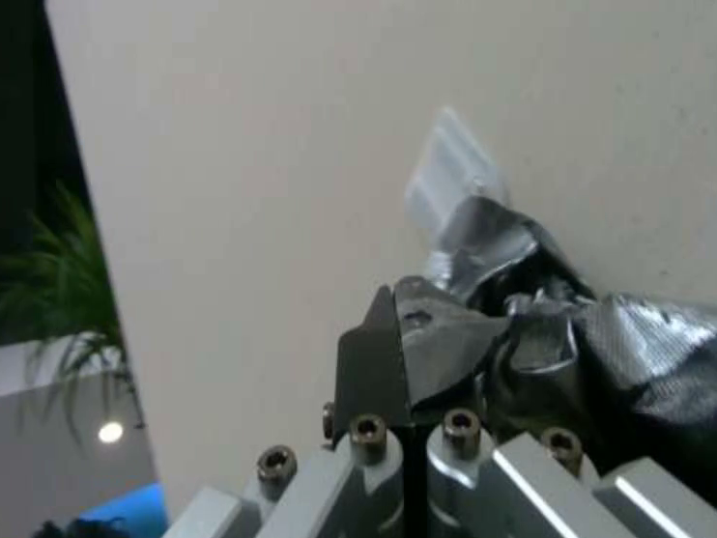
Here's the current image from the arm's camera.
Input: How much farther into the scene does pixel <221, 267> lie than pixel <619, 74>? (Unit: cm)
Output: 26.9
Input: How much farther into the scene does pixel <141, 17> lie than pixel <250, 266>? (Unit: cm)
Output: 14.6
Input: How much farther into the scene does pixel <143, 212> lie than pixel <671, 103>? (Unit: cm)
Output: 45.6
Input: How far does the camera sit from pixel <517, 93>? (Unit: cm)
Output: 18.9
Input: Now find how far pixel <517, 93> is from pixel <619, 74>. (Unit: cm)
Output: 3.9
